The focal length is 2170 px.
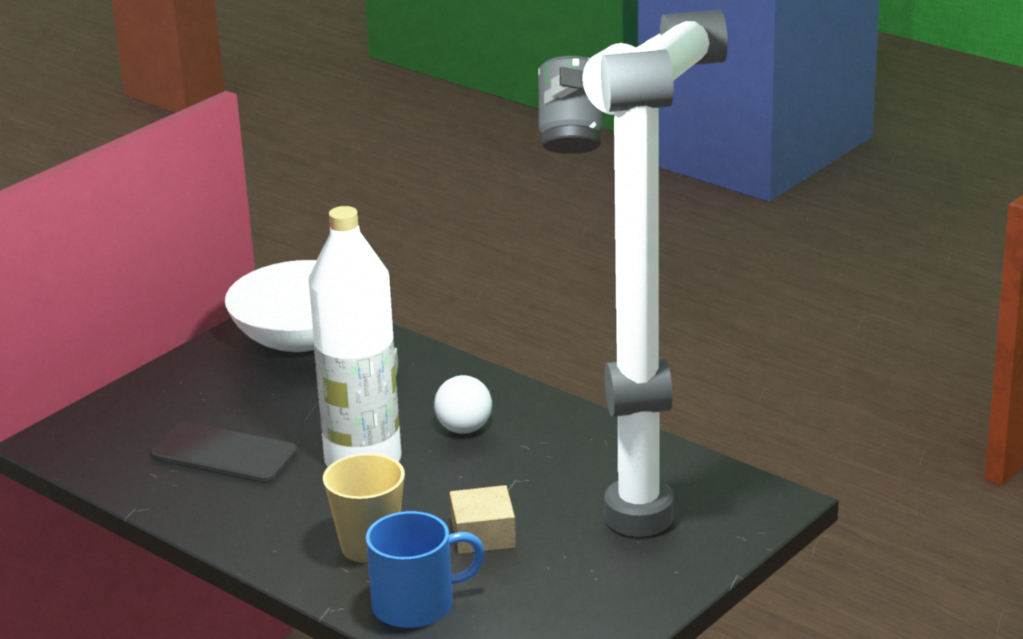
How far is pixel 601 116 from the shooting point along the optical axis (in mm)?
2512

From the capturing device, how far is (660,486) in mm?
2341

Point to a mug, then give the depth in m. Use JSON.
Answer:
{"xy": [414, 568], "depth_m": 2.160}

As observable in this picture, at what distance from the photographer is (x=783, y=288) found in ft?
13.41

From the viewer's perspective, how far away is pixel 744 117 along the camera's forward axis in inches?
171.60

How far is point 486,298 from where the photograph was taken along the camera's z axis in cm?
409.5

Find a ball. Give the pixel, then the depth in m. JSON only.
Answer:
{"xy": [463, 404], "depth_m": 2.472}

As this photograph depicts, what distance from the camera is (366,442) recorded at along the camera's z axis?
241.9cm

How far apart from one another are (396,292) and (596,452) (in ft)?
5.58

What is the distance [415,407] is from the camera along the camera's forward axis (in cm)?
256.7

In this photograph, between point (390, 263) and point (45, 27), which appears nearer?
point (390, 263)

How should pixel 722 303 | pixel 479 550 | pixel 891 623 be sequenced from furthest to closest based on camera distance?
pixel 722 303 > pixel 891 623 > pixel 479 550

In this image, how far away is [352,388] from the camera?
93.84 inches

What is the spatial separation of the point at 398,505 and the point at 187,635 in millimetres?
859

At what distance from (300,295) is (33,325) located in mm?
345

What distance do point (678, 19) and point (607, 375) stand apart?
38.5 centimetres

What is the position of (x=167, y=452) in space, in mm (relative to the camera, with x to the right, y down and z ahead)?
(-395, 153, 2484)

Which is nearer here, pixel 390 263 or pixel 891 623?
pixel 891 623

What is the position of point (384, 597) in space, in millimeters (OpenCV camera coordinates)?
(-128, 281, 2186)
